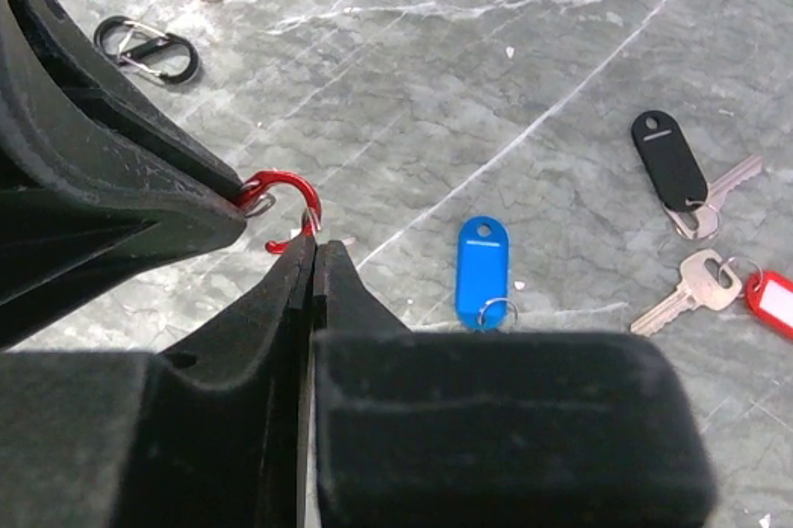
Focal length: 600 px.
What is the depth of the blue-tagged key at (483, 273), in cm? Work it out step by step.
True size ≈ 2.3 cm
Edge pixels: (456, 273), (509, 273)
Size in the image = 509 - 456 = 53 px
Distance = focal length · true size / size in the image = 600 · 2.3 / 53 = 26.0 cm
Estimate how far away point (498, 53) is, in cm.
27.9
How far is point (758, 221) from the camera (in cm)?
26.4
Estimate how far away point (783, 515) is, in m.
0.239
